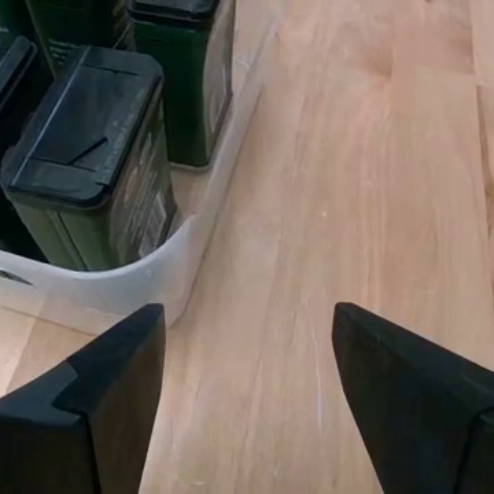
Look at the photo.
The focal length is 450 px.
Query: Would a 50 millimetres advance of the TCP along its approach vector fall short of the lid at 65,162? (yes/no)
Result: no
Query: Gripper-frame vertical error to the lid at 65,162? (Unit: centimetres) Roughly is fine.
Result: The up/down offset of the lid at 65,162 from the tool axis, in gripper coordinates, is 4 centimetres up.
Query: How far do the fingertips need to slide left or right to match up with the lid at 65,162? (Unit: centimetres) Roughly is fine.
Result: In the left-right direction, the lid at 65,162 is displaced from the claw by 5 centimetres to the left.
